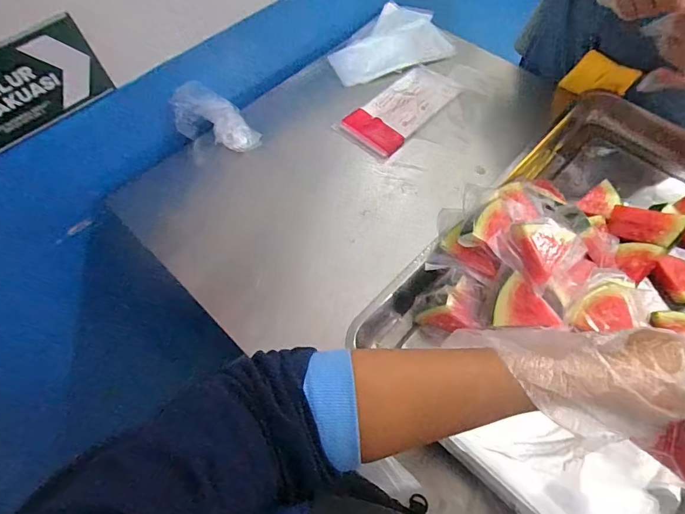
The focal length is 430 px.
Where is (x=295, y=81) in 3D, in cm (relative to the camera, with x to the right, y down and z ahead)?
(-9.3, -35.4, 88.3)

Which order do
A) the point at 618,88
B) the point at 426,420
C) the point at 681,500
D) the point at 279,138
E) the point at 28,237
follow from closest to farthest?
the point at 426,420 → the point at 681,500 → the point at 28,237 → the point at 618,88 → the point at 279,138

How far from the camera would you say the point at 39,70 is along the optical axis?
57.0cm

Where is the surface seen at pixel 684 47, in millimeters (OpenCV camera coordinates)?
(415, -254, 506)

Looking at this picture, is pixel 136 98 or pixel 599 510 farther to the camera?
pixel 136 98

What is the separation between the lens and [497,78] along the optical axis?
824mm

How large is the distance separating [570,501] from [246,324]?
711 mm

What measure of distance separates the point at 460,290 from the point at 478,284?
0.91 inches

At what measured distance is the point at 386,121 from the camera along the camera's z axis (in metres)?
0.72

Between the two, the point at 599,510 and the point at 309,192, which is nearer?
the point at 599,510

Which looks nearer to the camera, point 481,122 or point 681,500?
point 681,500

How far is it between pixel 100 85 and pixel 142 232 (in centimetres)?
23.3

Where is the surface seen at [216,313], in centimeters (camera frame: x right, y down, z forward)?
(-25.8, 11.7, 91.0)

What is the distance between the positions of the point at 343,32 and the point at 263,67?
219 mm

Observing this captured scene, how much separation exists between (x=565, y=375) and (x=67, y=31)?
0.68 meters

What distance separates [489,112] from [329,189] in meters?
0.37

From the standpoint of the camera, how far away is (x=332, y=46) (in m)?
0.93

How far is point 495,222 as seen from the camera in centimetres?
50.7

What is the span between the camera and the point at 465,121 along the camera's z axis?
76.1 cm

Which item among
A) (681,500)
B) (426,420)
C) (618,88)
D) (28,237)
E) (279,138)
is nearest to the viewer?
(426,420)

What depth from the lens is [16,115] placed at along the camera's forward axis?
1.947 feet

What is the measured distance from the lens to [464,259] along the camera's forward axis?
0.52 m

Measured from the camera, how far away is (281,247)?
0.95m
